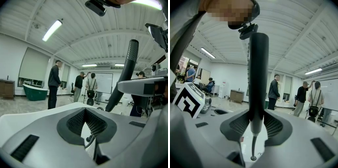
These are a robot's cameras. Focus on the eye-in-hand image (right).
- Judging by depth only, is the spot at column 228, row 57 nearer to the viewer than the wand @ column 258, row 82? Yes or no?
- No.
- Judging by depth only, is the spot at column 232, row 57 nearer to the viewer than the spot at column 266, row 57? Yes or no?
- No.
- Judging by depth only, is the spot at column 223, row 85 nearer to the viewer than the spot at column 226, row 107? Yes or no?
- No.
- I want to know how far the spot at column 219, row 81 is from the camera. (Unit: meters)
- 3.30 metres.
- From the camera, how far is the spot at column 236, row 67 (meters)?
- 3.37 metres.
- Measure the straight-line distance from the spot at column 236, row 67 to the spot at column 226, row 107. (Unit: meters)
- 2.66 metres.
